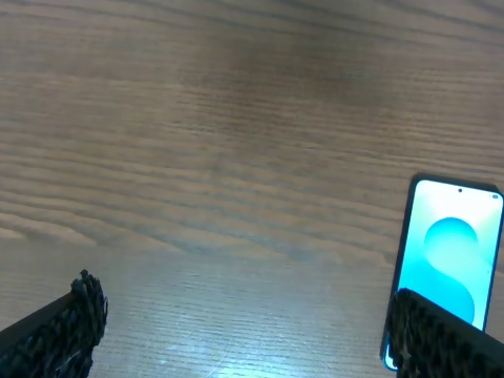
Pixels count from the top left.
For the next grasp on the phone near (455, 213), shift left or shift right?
right
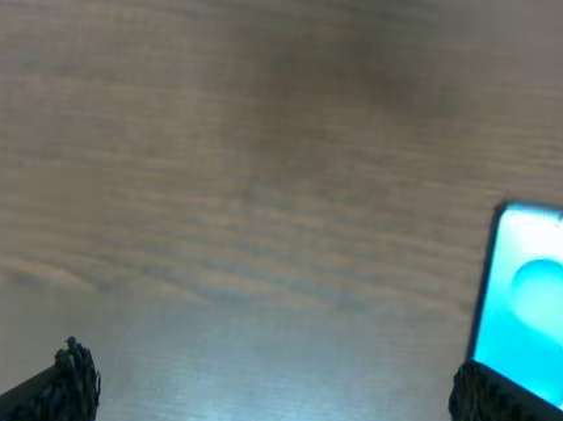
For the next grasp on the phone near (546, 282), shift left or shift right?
right
